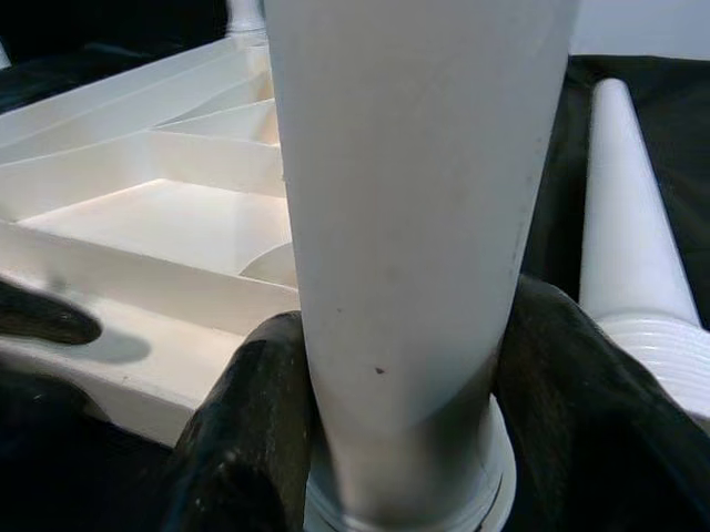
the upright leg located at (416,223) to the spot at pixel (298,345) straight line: 3.2 cm
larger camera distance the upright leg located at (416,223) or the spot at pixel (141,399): the spot at pixel (141,399)
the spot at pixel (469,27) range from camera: 4.8 cm
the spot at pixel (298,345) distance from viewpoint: 7.6 cm
